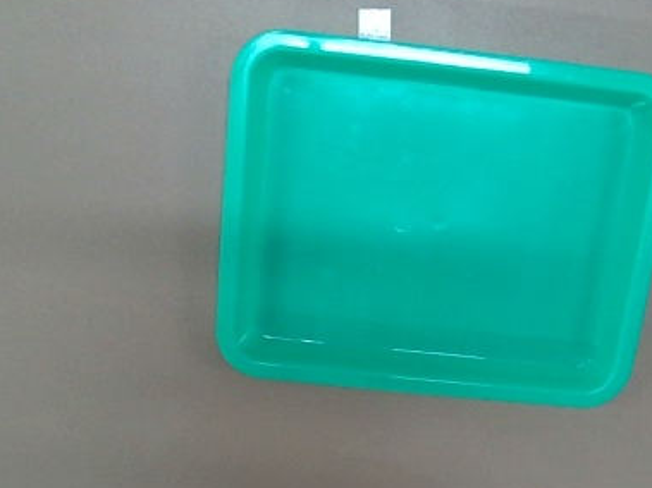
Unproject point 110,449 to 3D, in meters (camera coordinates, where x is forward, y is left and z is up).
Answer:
(0.580, 0.184, -0.177)

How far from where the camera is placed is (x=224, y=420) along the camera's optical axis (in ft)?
1.870

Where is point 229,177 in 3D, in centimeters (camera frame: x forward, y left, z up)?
(49.7, 6.9, 4.8)

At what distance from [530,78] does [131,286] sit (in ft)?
1.148

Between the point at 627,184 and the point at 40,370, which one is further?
the point at 40,370

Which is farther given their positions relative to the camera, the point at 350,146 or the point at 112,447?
the point at 112,447

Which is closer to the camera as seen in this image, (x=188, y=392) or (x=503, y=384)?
(x=503, y=384)

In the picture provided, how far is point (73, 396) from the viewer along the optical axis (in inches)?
22.53

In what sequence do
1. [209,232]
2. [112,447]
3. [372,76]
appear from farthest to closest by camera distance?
[112,447] → [209,232] → [372,76]

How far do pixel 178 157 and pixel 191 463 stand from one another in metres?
0.262

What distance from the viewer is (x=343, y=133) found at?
0.517 meters

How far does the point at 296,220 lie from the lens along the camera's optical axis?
0.532 meters

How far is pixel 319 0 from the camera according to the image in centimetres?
50.0

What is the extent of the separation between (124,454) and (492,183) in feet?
1.268

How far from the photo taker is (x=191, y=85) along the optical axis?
51.7cm

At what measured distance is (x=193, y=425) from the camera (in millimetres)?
572

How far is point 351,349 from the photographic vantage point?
21.58 inches

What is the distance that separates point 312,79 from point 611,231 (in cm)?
26.5

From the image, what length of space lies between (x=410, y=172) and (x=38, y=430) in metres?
0.383

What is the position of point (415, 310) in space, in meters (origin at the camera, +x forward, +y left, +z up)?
(0.542, -0.074, -0.054)

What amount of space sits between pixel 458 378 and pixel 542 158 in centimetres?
18.6

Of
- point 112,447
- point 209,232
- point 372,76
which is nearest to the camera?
point 372,76

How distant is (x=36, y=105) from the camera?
526 mm
